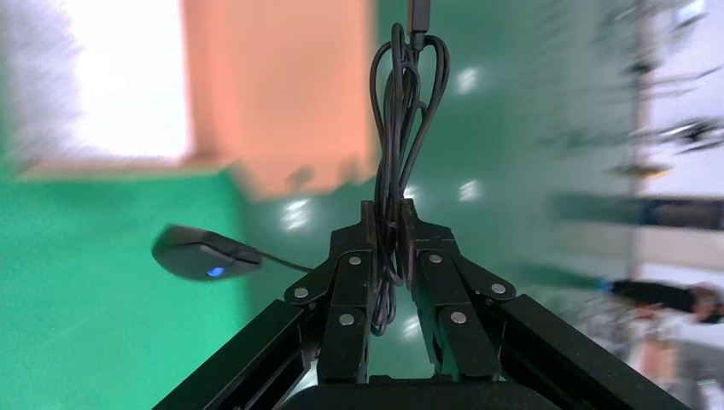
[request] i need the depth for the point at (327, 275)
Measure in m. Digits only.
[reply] 0.109
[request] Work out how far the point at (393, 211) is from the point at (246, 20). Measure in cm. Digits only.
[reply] 36.6
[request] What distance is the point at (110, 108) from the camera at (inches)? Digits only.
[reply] 14.6
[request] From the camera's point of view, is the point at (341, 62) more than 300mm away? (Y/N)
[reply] Y
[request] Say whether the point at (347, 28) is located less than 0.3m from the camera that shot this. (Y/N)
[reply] N
